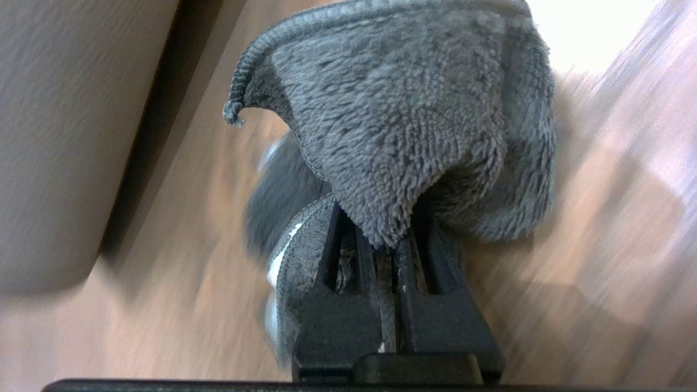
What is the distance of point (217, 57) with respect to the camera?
0.207 meters

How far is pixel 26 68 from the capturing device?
0.513 feet

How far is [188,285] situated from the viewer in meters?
0.271

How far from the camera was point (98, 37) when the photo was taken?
0.169 meters

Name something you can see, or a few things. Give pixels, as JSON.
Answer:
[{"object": "cloth", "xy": [397, 126]}]

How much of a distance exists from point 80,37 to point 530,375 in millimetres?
251

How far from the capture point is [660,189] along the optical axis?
112 mm

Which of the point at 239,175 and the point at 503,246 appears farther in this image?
the point at 239,175

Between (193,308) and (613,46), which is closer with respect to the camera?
(613,46)

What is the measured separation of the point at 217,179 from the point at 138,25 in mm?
95

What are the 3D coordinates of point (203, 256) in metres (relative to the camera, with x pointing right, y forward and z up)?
(-0.106, 0.254, -0.040)

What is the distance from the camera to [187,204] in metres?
0.253

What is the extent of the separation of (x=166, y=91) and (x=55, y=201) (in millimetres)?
103

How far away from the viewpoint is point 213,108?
0.219 m

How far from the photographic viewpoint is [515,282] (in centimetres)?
14.3

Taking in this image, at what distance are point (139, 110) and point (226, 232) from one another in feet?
0.319

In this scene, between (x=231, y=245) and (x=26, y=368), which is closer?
(x=231, y=245)

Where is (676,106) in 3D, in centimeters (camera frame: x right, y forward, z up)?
(10.1, 10.7, 3.0)
